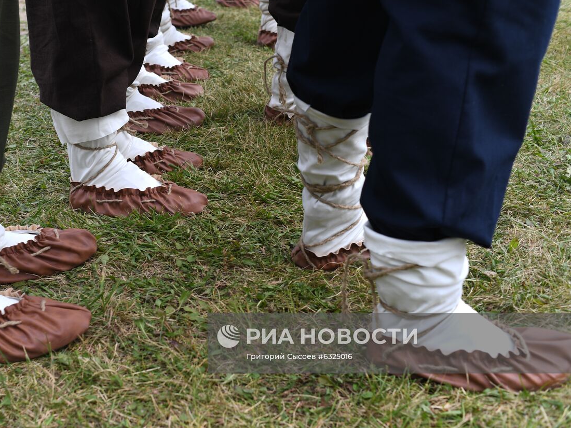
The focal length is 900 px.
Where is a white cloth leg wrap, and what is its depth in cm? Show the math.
Location: (328, 170)
Edges: (329, 116), (332, 251)
Span in pixels = √((332 - 329)² + (251 - 116)²) = 135 px
Physical span ≈ 21.6 cm
Depth = focal length × physical span / span in pixels = 900 × 21.6 / 135 = 144.0 cm
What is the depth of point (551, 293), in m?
1.42
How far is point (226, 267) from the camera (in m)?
1.53
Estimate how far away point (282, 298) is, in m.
1.44
